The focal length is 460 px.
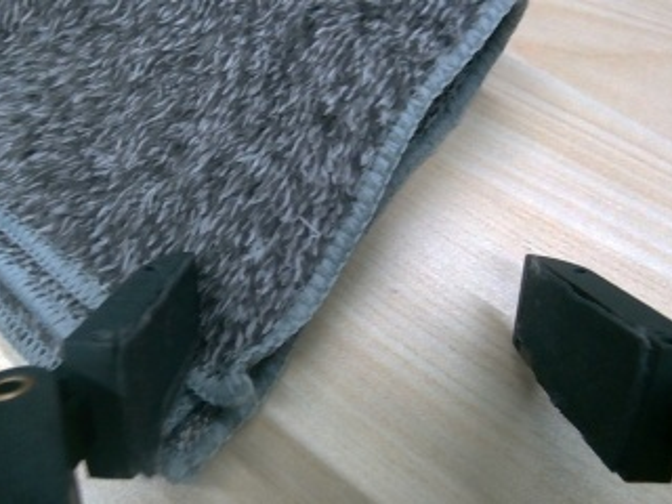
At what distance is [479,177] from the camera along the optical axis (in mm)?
127

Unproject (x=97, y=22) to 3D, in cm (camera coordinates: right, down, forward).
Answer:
(-7.2, -7.0, 13.5)

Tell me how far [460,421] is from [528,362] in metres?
0.020

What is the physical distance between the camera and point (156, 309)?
0.068m

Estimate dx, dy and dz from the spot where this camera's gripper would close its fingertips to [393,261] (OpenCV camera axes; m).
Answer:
(0.010, -0.006, 0.004)

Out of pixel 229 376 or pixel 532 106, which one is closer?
pixel 229 376

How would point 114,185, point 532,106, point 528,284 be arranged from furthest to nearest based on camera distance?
point 532,106 > point 114,185 > point 528,284

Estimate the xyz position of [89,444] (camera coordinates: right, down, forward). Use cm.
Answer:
(-3.3, 2.6, 5.9)

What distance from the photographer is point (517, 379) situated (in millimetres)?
104

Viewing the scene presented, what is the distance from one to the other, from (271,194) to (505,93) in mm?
82

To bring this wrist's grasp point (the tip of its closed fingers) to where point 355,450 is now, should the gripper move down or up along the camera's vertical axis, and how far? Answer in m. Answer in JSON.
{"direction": "down", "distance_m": 0.034}

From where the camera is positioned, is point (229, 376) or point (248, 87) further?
point (248, 87)

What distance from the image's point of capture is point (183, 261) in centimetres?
8.3

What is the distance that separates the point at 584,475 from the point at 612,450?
3.3 cm

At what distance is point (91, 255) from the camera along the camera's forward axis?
0.109 m

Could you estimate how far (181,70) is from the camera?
0.127m

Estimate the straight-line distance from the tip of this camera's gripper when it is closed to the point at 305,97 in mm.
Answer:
49

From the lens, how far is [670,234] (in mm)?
120

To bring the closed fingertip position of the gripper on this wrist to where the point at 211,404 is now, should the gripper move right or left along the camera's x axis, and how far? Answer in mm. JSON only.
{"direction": "left", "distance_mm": 30}

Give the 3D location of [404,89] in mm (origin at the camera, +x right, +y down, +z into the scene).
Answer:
(14, -33, 94)

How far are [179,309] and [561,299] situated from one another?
66mm

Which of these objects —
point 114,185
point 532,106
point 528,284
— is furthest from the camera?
point 532,106

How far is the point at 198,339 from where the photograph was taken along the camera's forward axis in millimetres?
88

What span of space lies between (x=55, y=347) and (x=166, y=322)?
3.8 cm

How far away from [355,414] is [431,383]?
1.9 cm

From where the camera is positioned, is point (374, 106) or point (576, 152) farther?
point (576, 152)

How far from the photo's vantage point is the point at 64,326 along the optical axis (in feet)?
0.303
